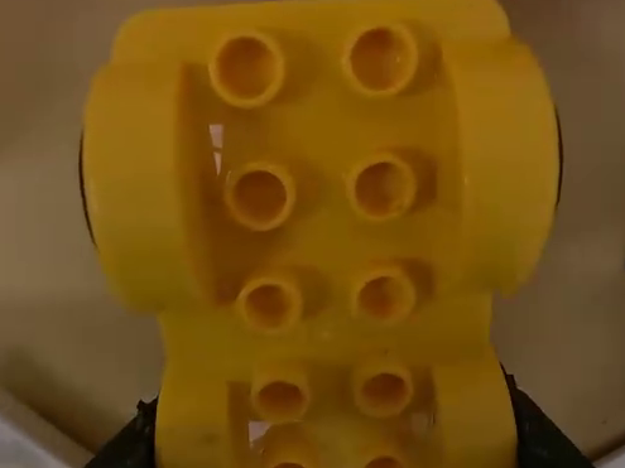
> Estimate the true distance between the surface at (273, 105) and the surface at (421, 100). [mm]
18 mm
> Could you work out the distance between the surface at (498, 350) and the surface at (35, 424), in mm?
95 mm
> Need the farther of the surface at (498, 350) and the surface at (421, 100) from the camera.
the surface at (498, 350)
